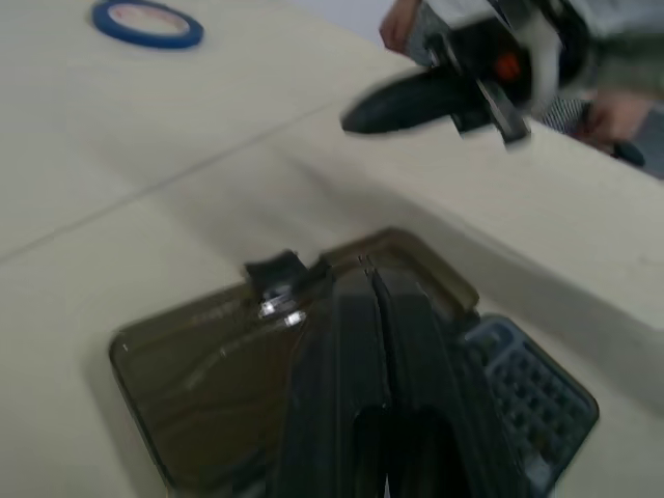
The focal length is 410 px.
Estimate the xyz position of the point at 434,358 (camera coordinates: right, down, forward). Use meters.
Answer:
(0.016, 0.016, 0.063)

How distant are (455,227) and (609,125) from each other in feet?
2.075

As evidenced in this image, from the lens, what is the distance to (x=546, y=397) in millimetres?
219

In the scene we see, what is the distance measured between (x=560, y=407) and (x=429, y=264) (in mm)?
115

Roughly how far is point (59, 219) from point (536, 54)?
0.278 meters

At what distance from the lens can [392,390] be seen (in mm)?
59

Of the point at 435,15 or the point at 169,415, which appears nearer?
the point at 169,415

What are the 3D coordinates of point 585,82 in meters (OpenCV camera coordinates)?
(0.145, -0.097, 0.232)

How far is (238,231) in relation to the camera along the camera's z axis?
0.263 meters

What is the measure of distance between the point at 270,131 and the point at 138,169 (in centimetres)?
12.7

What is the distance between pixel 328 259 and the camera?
0.256 meters

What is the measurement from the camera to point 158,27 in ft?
1.533

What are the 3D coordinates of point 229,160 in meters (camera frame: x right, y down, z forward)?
(-0.079, -0.071, 0.319)

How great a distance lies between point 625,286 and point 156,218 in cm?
37.4

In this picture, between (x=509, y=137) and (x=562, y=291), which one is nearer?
(x=509, y=137)

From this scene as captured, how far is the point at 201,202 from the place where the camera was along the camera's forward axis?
0.275 m

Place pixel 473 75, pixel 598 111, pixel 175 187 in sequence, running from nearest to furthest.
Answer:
pixel 473 75, pixel 175 187, pixel 598 111

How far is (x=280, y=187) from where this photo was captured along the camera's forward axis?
1.019ft

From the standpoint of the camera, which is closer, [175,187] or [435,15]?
[175,187]

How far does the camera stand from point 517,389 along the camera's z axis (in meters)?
0.218

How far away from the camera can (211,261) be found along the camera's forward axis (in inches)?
9.46

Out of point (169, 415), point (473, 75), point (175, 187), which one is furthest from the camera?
point (175, 187)

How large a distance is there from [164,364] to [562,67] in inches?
10.35
